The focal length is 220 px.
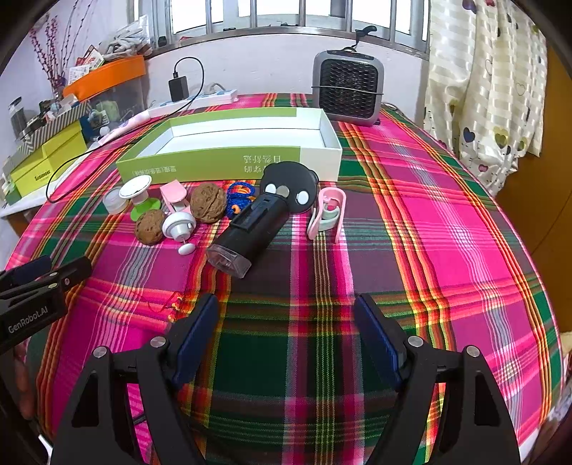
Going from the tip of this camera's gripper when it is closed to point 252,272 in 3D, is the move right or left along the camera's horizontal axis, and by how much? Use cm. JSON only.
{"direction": "left", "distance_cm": 2.1}

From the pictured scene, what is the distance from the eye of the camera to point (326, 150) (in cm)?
17.7

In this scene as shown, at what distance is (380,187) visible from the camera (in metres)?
0.199

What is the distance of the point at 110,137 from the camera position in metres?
0.347

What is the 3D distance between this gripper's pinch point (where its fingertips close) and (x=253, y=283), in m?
0.022

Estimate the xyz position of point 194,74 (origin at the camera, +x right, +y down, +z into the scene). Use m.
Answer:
(-0.281, -0.518, 0.500)

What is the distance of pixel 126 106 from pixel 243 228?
2.226ft

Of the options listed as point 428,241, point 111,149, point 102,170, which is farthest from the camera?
point 111,149

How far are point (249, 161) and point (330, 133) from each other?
0.102m

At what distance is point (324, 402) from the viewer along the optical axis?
8.4 centimetres

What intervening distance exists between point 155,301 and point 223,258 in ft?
0.180

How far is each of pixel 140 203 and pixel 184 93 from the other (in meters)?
0.459

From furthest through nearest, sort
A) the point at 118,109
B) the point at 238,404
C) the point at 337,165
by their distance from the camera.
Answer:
the point at 118,109, the point at 337,165, the point at 238,404

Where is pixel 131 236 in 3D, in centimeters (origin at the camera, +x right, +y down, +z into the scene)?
(-13.2, -0.3, 15.7)

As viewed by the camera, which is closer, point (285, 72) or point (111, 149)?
point (111, 149)

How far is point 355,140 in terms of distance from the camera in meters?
0.278

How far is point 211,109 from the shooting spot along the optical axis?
411 millimetres

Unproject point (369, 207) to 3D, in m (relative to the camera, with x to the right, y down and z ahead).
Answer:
(0.074, -0.028, 0.179)

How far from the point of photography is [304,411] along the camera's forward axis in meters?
0.081

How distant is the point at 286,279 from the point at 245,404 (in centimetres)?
7.7

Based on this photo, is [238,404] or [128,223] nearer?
[238,404]

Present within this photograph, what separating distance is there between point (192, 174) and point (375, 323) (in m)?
0.199

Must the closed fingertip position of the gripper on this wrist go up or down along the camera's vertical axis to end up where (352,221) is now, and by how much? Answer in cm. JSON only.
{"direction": "up", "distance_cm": 5.1}

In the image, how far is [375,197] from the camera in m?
0.188

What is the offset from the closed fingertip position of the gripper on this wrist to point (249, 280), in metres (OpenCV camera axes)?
(-0.022, -0.012, 0.002)

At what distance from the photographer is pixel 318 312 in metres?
0.117

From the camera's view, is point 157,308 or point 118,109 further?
point 118,109
